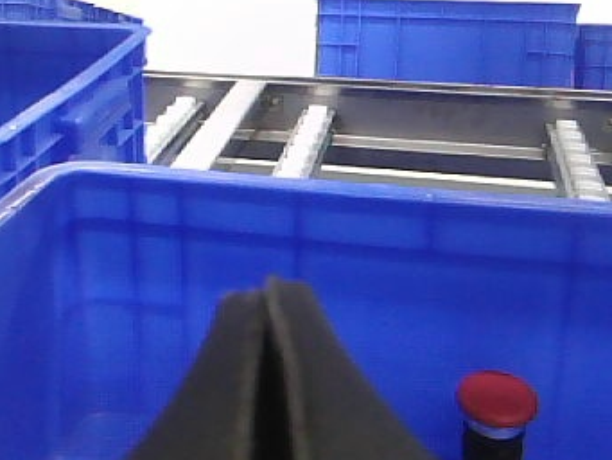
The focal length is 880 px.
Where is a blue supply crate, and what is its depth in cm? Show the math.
Position in the image: (372, 38)
Edges: (319, 38), (573, 45)
Apparent size = sqrt((573 - 319)**2 + (45 - 38)**2) = 254 px
True size ~ 43.4 cm
Depth = focal length * true size / apparent size = 880 * 43.4 / 254 = 150.4 cm
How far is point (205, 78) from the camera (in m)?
1.193
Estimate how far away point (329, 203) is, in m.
0.460
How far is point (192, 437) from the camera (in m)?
0.079
